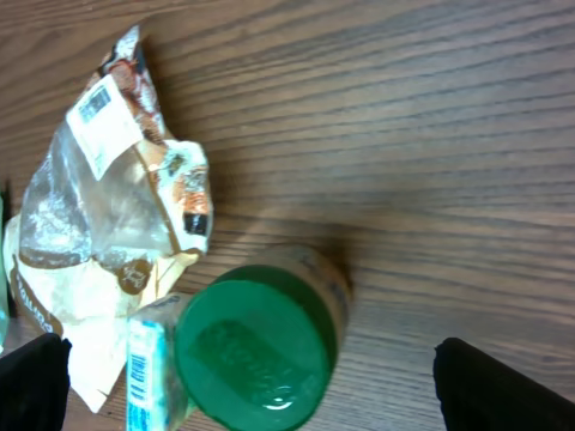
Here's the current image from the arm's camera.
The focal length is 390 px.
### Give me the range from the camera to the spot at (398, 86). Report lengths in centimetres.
20.6

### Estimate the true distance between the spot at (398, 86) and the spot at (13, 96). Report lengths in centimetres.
27.1

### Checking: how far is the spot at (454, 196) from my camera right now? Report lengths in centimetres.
20.5

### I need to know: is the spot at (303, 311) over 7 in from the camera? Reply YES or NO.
NO.

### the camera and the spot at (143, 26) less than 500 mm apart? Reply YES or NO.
YES.

